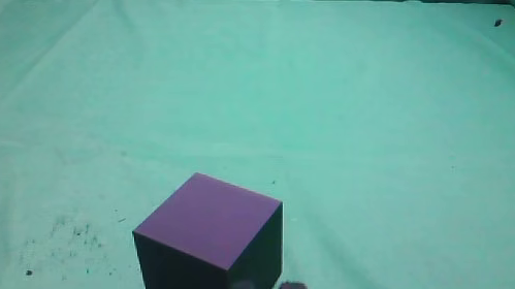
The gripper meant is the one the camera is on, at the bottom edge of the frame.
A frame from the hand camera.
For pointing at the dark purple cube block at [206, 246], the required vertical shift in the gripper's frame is down.
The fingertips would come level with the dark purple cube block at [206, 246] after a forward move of 0.105 m.
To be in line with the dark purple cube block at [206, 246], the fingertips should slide 0.025 m to the left.
